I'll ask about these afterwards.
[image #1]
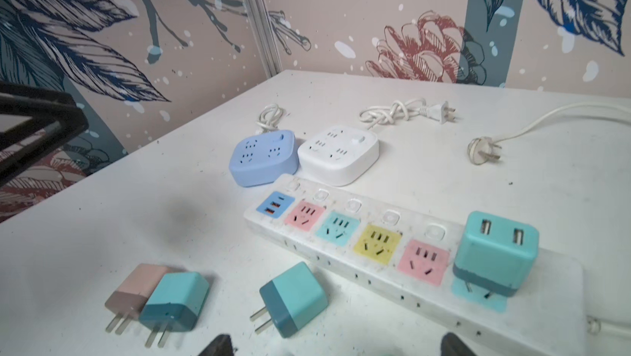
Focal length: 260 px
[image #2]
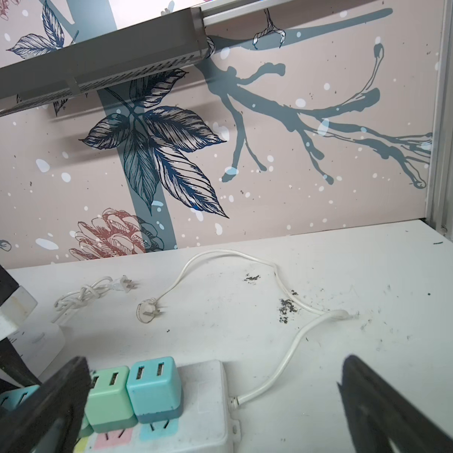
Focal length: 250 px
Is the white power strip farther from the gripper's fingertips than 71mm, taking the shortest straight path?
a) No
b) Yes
b) Yes

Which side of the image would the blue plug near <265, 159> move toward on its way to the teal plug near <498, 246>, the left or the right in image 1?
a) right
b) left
a) right

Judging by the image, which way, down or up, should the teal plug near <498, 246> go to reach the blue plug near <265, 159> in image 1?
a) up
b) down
a) up

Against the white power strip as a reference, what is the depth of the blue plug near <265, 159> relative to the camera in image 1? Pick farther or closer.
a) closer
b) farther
b) farther

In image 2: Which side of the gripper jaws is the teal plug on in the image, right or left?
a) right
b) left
b) left

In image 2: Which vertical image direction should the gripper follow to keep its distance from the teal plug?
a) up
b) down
a) up

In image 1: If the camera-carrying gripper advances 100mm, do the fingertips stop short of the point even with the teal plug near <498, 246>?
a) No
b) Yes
a) No

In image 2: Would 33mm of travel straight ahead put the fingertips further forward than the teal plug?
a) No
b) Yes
a) No

